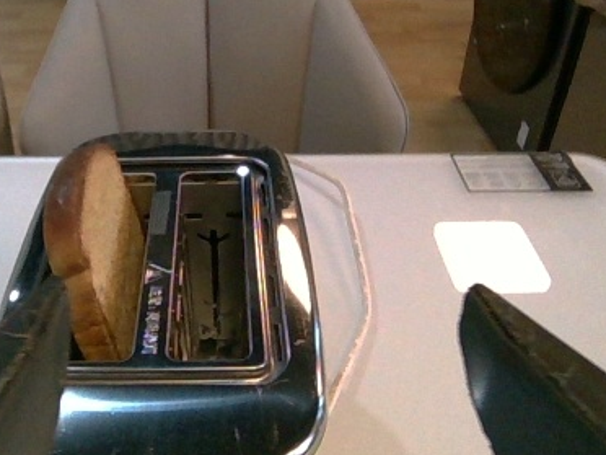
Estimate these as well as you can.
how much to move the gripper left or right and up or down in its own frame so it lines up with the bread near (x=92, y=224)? left 67 mm, then down 119 mm
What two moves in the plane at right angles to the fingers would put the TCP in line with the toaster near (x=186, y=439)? left 18 mm, then down 153 mm
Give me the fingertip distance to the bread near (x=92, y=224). 230 mm
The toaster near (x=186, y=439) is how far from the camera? 254 mm
